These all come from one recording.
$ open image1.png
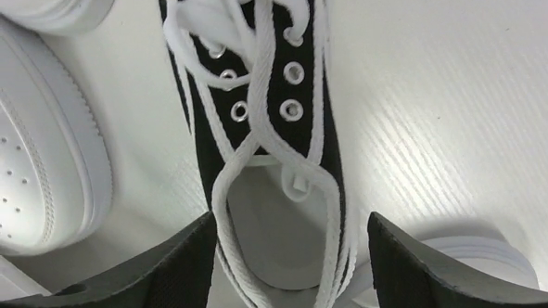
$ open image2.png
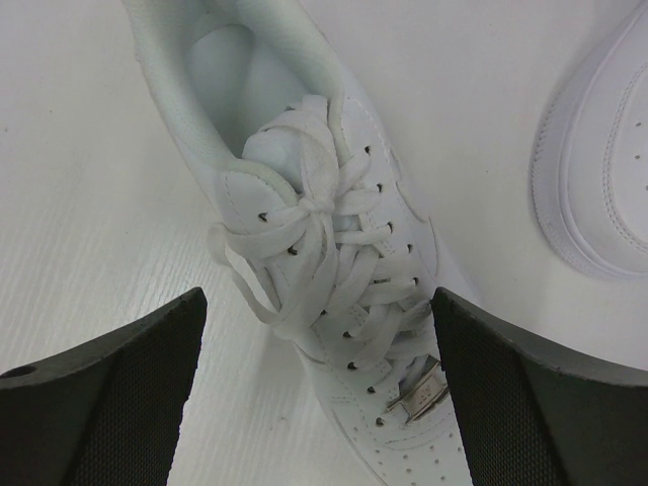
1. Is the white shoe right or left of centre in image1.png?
left
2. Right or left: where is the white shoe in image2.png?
right
